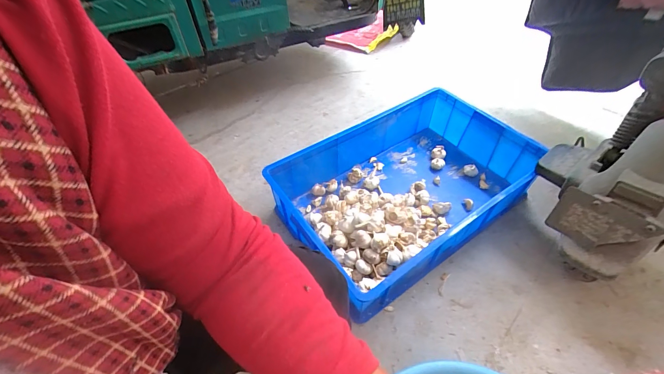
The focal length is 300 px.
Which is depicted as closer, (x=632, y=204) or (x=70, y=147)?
(x=70, y=147)

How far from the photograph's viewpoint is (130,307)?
0.18 m

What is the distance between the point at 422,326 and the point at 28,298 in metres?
0.73

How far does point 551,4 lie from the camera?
105.3cm

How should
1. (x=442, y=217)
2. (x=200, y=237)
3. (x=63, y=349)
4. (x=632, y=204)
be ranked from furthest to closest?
1. (x=442, y=217)
2. (x=632, y=204)
3. (x=200, y=237)
4. (x=63, y=349)

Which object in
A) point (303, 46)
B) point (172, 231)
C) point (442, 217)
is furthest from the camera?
point (303, 46)

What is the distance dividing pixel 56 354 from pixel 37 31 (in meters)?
0.16

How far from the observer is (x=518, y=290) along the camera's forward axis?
0.76m

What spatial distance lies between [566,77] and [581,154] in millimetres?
584

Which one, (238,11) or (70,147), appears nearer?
(70,147)

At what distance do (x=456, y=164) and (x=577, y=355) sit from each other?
58.2 centimetres

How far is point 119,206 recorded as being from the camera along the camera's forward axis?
0.18 meters

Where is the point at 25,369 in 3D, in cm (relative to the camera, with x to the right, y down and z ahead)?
(-15.3, 9.1, 15.1)

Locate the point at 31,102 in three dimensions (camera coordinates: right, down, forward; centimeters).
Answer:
(-13.2, -3.7, 13.3)

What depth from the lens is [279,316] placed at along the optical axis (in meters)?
0.24

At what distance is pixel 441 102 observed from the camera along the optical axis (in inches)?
40.47

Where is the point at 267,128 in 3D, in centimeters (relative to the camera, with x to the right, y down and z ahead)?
(-24.6, -22.1, 115.1)

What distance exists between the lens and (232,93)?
1.33 m

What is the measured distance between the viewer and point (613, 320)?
708 millimetres

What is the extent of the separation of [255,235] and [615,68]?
54.37 inches

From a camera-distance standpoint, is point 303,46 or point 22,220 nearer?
point 22,220

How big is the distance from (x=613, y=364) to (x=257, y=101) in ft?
4.31

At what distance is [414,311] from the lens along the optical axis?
0.74 metres
